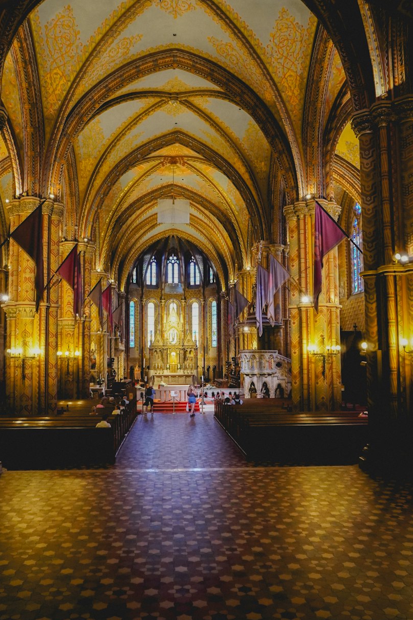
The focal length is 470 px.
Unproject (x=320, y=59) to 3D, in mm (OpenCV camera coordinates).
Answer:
(3516, -7720, 14782)

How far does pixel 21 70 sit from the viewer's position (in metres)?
14.6

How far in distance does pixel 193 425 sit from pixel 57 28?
13.7 meters

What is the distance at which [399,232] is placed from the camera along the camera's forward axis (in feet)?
29.4

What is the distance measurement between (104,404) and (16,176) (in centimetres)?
863

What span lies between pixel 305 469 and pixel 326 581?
4.78 metres

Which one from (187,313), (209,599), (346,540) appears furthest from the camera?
(187,313)

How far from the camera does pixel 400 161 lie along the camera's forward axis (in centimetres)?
910

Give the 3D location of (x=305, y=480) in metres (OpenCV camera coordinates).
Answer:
(1.74, 2.99, 8.28)

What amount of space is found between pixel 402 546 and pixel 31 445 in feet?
25.1

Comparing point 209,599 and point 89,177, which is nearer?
point 209,599

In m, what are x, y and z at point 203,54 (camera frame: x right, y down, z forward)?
(-0.13, -9.55, 17.80)

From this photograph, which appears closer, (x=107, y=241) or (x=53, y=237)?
(x=53, y=237)

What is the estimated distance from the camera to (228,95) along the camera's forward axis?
19.2 metres

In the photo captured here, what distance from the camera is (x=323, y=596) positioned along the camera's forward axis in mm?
4153

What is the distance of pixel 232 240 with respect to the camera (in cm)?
3228

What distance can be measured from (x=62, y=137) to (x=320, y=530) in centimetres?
1522

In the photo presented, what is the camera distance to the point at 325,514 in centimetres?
637

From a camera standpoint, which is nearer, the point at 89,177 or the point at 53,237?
the point at 53,237

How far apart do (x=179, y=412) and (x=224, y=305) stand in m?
19.4

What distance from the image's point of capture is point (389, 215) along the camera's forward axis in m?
9.06

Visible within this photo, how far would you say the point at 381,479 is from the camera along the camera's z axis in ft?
26.8

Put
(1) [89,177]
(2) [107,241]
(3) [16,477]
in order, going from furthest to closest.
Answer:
(2) [107,241] > (1) [89,177] > (3) [16,477]
